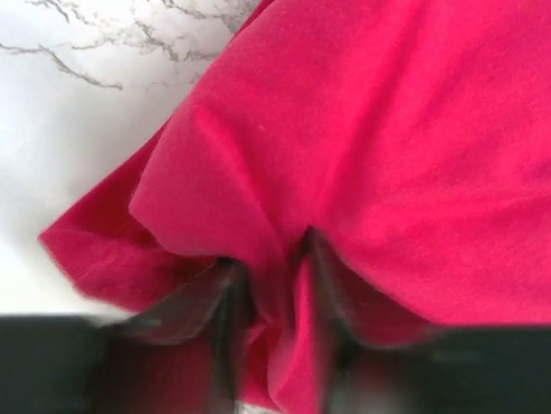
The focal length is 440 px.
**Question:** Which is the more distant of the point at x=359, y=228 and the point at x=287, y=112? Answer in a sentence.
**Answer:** It would be the point at x=359, y=228.

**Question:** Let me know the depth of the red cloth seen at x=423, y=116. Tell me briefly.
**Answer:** Depth: 0.129 metres.

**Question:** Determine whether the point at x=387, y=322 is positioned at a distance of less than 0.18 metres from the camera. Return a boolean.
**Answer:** true

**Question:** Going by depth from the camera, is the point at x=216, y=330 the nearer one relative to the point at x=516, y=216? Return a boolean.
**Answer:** true

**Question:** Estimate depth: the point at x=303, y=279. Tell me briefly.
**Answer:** 0.133 metres, roughly.

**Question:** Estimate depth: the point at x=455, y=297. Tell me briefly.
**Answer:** About 0.153 metres from the camera.

